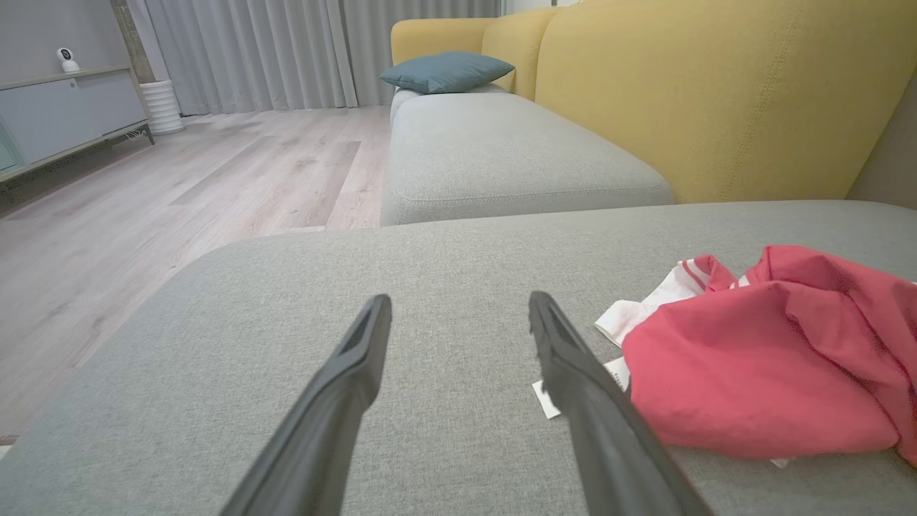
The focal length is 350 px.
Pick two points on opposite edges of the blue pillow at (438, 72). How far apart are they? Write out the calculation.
True span ≈ 65.2 cm
Opposite edges: (381, 75), (513, 69)
Span in the image = √((513 - 381)² + (75 - 69)²) = 132 px
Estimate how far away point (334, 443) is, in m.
0.066
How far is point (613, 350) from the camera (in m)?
0.252
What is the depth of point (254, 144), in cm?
229.2
